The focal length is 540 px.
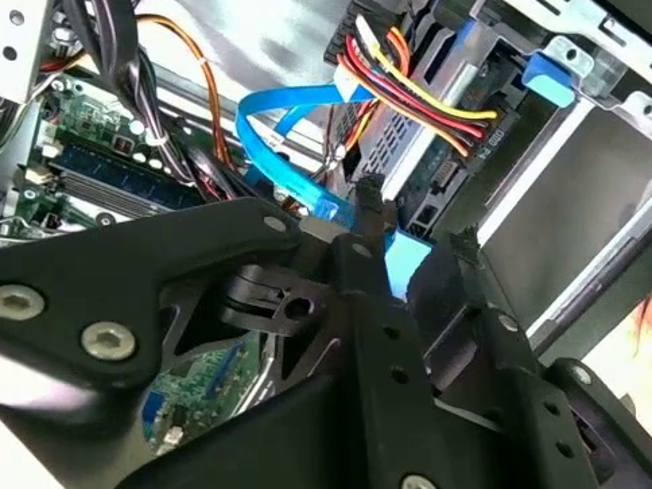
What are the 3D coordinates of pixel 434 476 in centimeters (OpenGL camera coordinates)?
(1.4, -2.9, -6.5)

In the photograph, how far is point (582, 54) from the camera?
159mm

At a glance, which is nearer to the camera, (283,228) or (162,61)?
(283,228)

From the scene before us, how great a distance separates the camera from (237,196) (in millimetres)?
269

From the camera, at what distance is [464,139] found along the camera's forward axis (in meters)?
0.174

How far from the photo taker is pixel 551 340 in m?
0.207

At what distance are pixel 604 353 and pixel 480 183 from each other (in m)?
0.356

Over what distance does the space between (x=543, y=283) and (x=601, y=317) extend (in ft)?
0.158

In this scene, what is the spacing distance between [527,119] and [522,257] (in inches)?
4.31

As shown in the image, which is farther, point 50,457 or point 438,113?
point 438,113

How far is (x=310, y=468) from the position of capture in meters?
0.068

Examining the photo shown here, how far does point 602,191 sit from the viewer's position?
0.752 feet

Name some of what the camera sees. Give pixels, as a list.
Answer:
- blue wire [267,160]

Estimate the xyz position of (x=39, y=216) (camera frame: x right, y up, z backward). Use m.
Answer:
(-0.174, 0.017, -0.338)

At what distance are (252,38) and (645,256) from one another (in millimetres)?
230

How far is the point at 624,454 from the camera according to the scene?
0.095m

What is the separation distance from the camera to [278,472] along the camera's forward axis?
6.6 cm

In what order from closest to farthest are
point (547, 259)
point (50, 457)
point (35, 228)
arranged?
point (50, 457)
point (547, 259)
point (35, 228)
